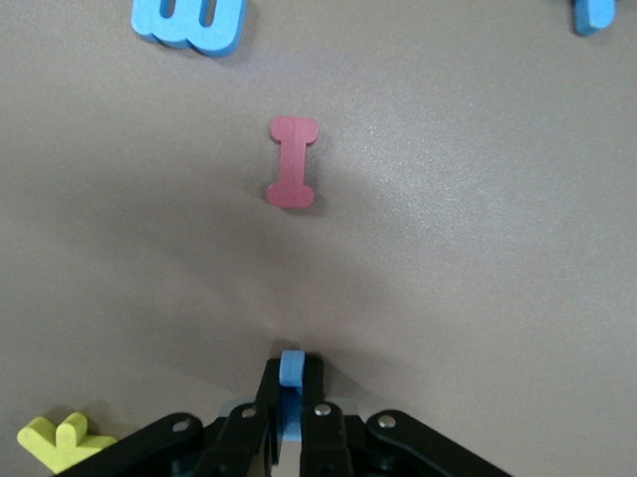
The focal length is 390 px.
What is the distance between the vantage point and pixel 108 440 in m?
0.156

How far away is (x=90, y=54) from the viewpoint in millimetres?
138

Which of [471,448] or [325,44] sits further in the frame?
[471,448]

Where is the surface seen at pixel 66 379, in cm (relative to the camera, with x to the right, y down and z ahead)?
(-10.3, 5.7, 15.5)

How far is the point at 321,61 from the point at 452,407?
0.475 ft

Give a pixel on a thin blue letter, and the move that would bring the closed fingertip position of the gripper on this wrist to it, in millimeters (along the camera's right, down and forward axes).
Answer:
(291,383), offset (0, -8, -26)

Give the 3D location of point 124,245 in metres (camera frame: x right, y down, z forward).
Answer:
(-0.076, 0.002, 0.148)

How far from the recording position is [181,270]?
149 millimetres

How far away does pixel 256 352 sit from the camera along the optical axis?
0.504ft

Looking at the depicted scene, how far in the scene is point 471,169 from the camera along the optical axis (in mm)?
144

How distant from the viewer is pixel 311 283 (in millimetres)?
150

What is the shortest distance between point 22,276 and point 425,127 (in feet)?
0.542

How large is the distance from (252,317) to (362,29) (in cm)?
11.5

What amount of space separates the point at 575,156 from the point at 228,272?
139mm

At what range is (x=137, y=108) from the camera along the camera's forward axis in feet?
0.462

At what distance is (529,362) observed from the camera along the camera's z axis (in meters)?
0.153
